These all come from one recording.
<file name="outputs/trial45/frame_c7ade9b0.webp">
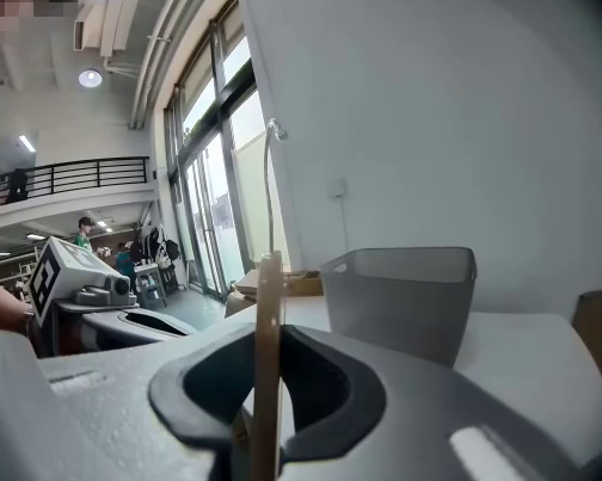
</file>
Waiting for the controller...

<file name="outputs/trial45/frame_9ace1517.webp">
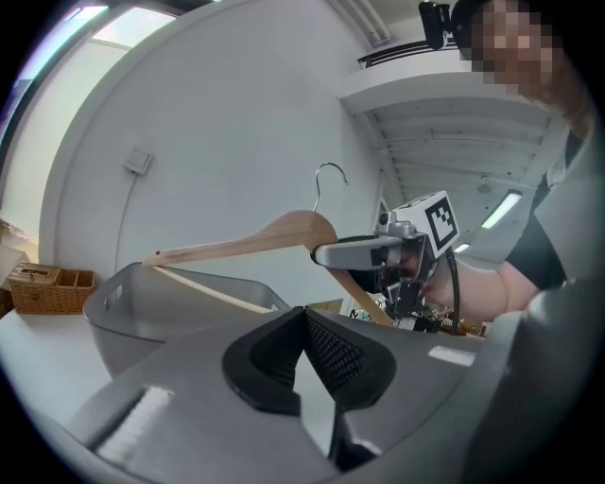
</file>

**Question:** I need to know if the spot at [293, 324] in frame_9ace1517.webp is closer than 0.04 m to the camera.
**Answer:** no

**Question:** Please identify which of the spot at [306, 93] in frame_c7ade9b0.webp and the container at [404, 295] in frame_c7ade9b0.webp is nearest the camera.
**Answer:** container at [404, 295] in frame_c7ade9b0.webp

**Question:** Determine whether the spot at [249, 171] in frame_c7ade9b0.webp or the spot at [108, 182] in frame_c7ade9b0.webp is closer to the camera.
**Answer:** spot at [249, 171] in frame_c7ade9b0.webp

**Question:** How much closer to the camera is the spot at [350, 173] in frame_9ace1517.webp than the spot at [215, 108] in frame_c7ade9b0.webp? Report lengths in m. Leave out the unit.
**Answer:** 0.58

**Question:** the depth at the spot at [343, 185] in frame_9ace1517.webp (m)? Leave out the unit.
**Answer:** 1.15

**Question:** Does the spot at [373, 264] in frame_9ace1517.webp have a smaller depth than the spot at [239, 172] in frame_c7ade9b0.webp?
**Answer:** yes

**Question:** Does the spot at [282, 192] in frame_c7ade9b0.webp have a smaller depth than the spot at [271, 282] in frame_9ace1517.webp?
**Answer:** no

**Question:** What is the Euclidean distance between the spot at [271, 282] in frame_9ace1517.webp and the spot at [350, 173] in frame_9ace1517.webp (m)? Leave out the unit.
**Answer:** 1.13

